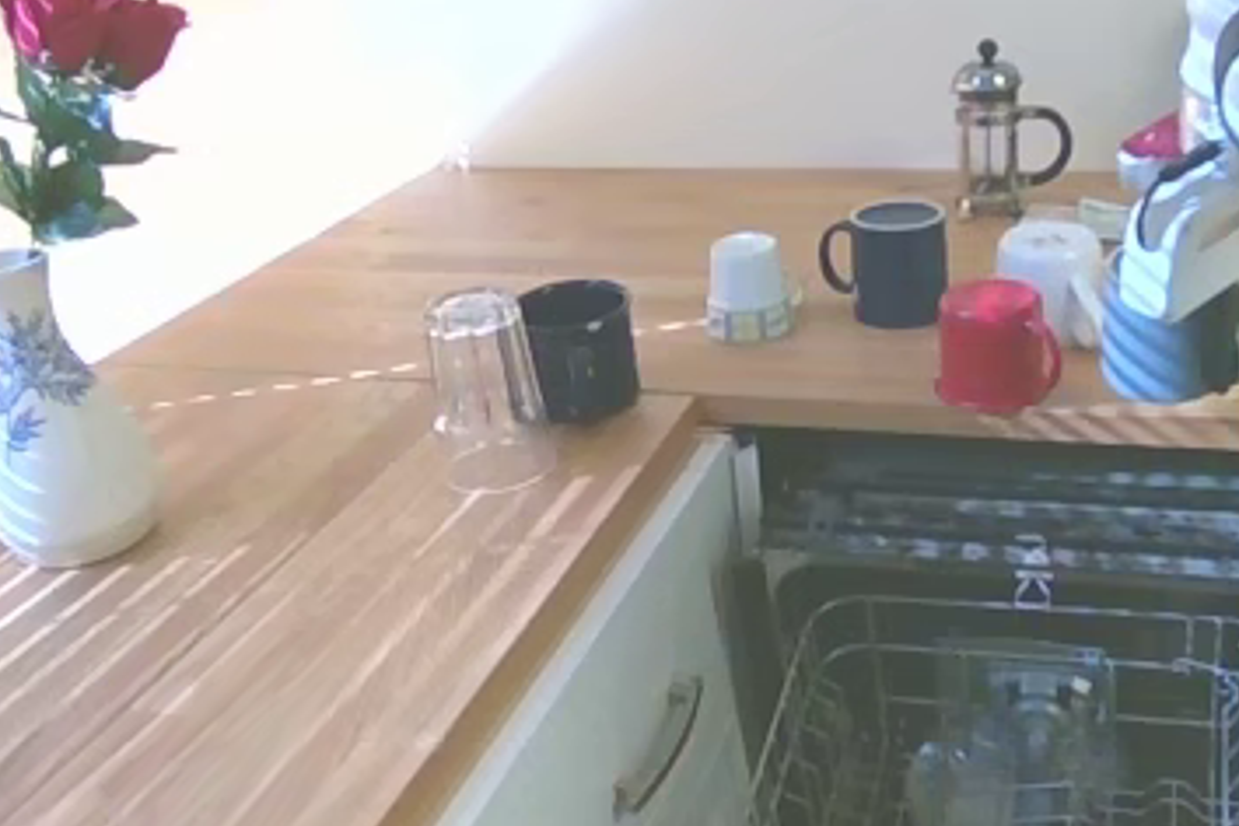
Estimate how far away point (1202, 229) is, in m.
0.80
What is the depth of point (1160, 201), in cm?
78.5
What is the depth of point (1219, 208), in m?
0.80
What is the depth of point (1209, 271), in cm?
82.0
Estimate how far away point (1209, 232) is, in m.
0.81
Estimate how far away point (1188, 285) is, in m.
0.81
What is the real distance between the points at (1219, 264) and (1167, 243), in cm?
5.6
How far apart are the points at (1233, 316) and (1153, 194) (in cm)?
14.2
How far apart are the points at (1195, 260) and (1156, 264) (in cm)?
2.6
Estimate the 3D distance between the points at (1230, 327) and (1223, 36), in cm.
26.7
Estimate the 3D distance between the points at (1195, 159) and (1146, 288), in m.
0.08
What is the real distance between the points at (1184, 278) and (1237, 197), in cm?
5.5
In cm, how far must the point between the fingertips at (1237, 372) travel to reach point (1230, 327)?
5.1
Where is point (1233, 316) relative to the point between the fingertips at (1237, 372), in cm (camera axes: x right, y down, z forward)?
-1.8, -3.6, -4.7
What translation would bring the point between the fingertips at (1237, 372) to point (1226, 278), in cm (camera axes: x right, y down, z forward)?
-3.6, -5.8, -9.2
